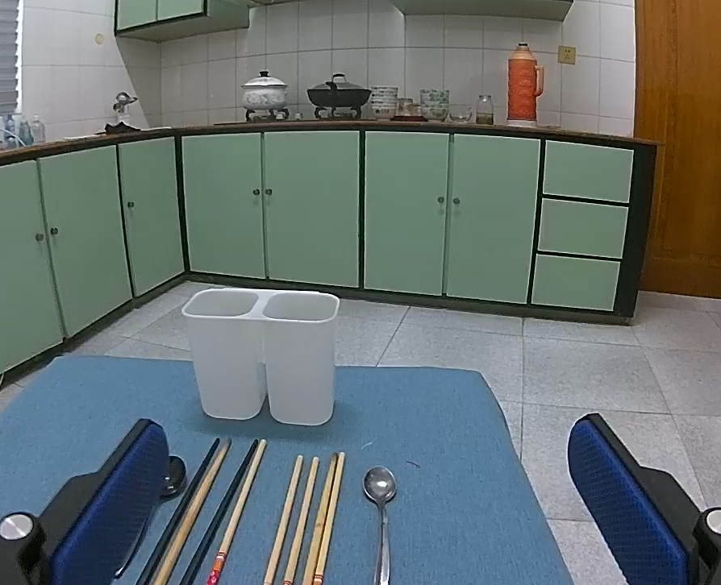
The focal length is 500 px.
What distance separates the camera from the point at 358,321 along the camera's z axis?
2.004 m

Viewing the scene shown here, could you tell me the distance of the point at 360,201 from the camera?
2068 mm

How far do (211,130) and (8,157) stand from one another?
3.390 ft

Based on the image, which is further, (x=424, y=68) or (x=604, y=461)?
(x=424, y=68)

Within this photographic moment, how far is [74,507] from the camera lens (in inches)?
2.95

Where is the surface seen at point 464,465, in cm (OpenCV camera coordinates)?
(9.5, 16.0, 43.1)

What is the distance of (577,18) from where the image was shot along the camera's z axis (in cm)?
199.1

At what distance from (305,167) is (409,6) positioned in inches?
36.04

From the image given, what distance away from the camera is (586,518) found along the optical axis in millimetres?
947

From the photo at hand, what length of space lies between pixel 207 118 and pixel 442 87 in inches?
54.60

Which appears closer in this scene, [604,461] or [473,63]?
[604,461]

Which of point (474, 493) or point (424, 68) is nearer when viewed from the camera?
point (474, 493)

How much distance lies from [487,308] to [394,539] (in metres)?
1.796

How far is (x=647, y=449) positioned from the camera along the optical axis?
3.783ft

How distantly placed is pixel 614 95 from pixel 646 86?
18.2 centimetres

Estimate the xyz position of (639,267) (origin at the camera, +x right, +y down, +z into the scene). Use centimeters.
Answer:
(114.4, -9.5, 180.1)

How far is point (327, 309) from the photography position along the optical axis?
0.500 metres

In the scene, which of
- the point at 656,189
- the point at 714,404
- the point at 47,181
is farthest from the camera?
the point at 656,189

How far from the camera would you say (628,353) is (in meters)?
1.684

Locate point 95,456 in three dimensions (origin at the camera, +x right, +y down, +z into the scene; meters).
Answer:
(-0.263, 0.164, 0.422)

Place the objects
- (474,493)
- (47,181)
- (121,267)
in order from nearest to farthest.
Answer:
(474,493)
(47,181)
(121,267)

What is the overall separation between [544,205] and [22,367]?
209.0 centimetres

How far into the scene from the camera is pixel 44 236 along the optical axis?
1.505 metres
